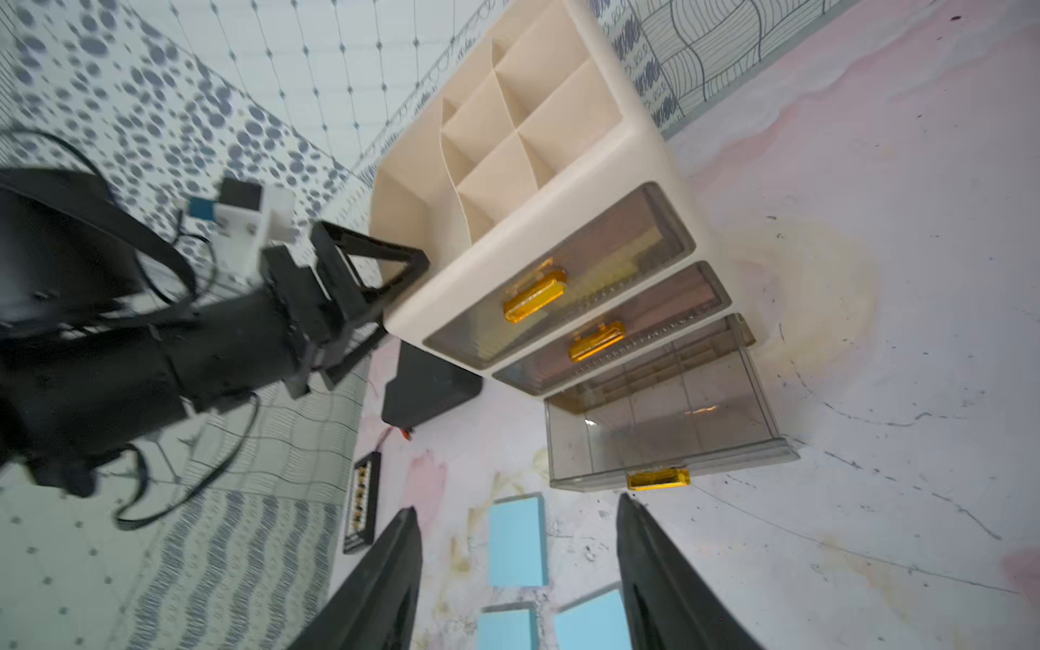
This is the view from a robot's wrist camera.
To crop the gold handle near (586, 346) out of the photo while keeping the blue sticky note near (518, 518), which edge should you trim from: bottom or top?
top

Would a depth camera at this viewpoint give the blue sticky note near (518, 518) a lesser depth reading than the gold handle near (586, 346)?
no

